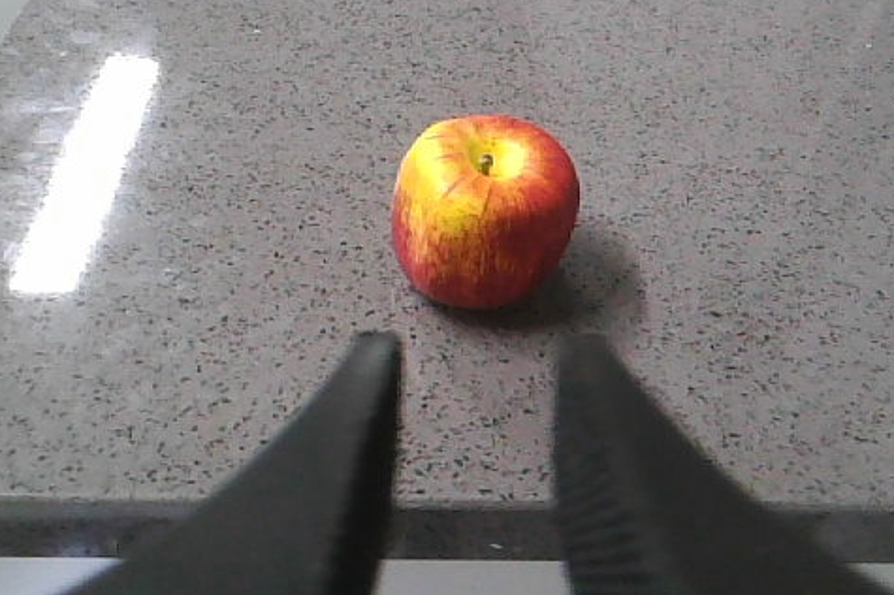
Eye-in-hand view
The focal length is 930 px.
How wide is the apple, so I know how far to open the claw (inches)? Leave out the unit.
2.7
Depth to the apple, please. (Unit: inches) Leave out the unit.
12.8
